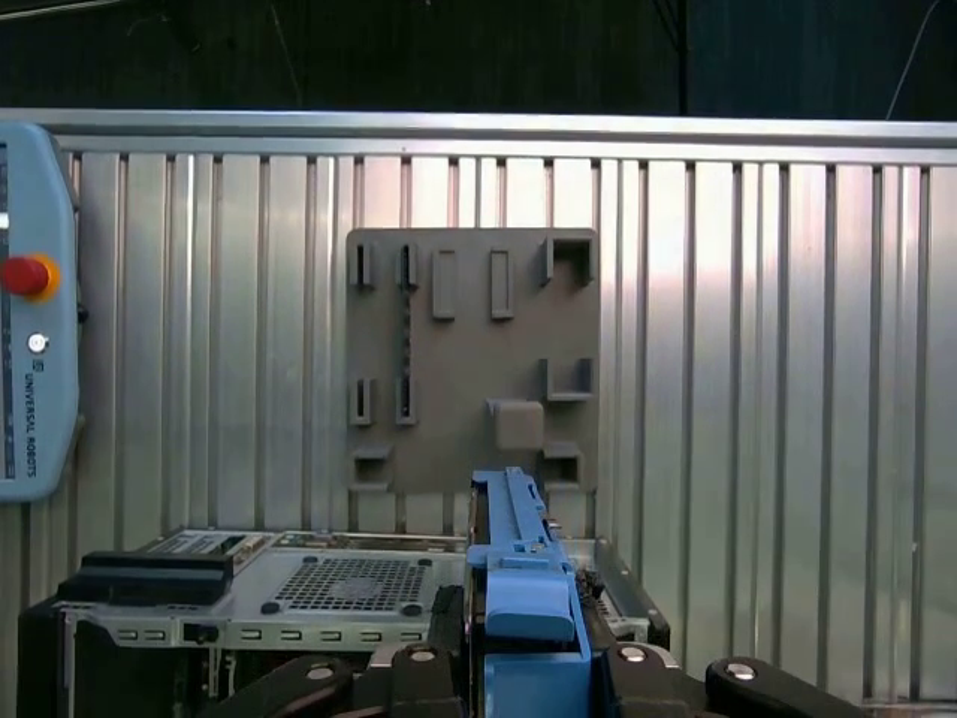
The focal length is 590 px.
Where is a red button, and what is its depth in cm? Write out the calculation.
Pixel: (24, 275)
Edges: (24, 258), (24, 295)
Size in pixels = 295 - 258 = 37 px
True size ~ 2.7 cm
Depth = focal length * true size / size in pixels = 590 * 2.7 / 37 = 43.1 cm
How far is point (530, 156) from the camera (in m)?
0.495
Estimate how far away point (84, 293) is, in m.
0.493
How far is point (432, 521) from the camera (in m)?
0.493
